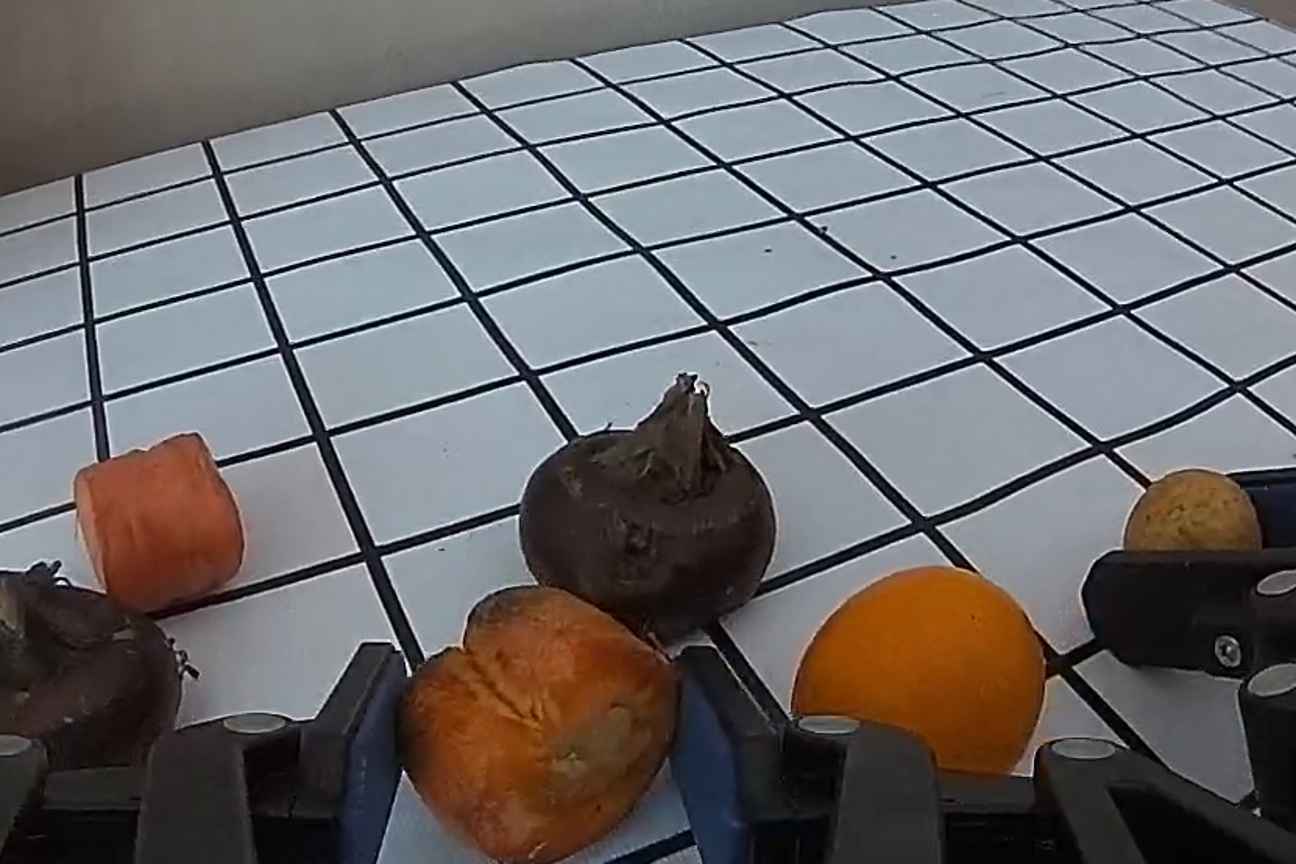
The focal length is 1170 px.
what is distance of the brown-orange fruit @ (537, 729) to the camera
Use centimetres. 13.4 cm.
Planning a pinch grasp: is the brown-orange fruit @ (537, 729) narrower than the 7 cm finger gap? Yep.
